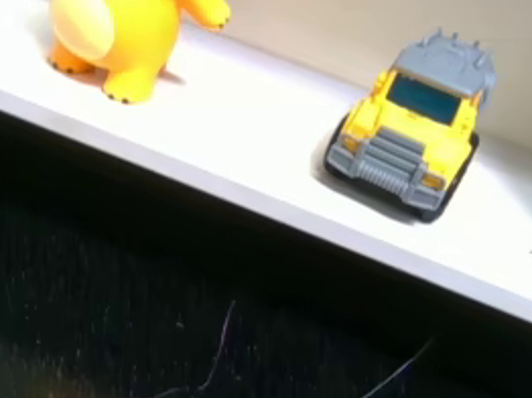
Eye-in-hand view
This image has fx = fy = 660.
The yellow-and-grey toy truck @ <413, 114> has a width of two inches.
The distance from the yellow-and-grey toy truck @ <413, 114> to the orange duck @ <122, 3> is six inches.
